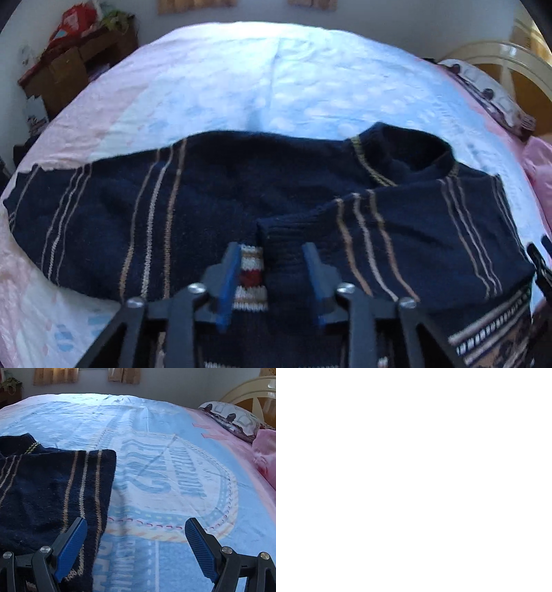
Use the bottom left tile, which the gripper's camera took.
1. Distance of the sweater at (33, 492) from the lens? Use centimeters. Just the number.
14.6
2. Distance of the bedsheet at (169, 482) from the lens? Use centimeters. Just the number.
23.4
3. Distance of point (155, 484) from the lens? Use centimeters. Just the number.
22.6
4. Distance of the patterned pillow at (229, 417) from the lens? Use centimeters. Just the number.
67.0
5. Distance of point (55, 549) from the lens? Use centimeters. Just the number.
6.8
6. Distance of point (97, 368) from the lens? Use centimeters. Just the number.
145.5
